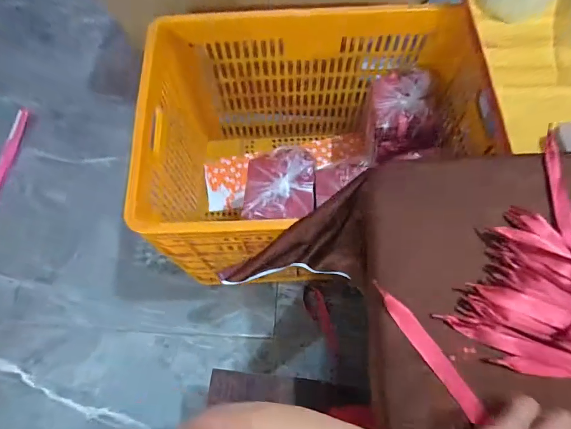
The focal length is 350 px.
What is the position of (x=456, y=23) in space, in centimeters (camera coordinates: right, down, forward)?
(37.6, -41.8, 78.8)

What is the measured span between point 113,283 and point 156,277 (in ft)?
0.379

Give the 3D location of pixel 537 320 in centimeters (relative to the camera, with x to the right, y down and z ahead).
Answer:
(25.5, 10.7, 35.2)

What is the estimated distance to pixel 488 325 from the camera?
35.7 centimetres

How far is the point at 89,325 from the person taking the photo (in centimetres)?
92.5

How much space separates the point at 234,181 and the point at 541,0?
77.1cm

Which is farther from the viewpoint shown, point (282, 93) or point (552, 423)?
point (282, 93)

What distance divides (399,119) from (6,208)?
1104 millimetres

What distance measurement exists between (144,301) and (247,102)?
59.8cm

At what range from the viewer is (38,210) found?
1.034 m

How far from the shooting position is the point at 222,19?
0.775 metres

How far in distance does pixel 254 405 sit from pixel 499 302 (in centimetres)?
26.9

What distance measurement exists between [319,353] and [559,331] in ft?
2.027

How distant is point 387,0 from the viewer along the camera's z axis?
2.920 ft

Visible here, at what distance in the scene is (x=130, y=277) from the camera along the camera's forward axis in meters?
0.954

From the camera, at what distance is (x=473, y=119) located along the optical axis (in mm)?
754

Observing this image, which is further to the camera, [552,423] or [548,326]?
[548,326]

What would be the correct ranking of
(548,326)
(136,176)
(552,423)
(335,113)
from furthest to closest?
(335,113) > (136,176) > (548,326) > (552,423)

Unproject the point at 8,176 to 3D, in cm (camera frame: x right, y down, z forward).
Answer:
(-83.3, -11.5, 107.8)

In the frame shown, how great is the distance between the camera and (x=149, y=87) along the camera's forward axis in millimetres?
674

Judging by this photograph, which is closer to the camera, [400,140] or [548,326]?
[548,326]

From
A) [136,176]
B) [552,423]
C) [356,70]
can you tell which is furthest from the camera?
[356,70]

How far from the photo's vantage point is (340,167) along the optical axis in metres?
0.810
